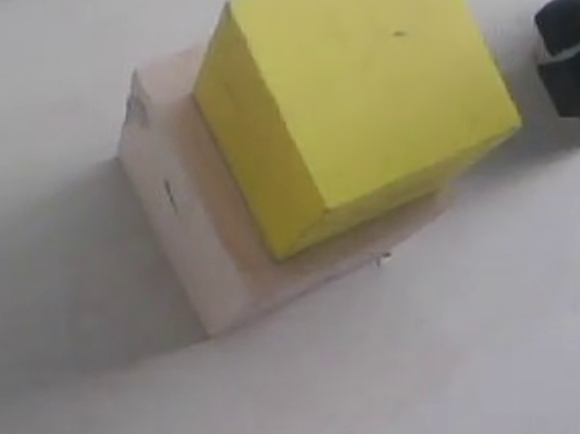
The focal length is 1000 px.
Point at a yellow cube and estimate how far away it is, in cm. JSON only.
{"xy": [349, 88], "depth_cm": 25.5}
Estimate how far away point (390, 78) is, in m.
0.258
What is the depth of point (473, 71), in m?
0.263
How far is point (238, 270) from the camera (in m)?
0.304
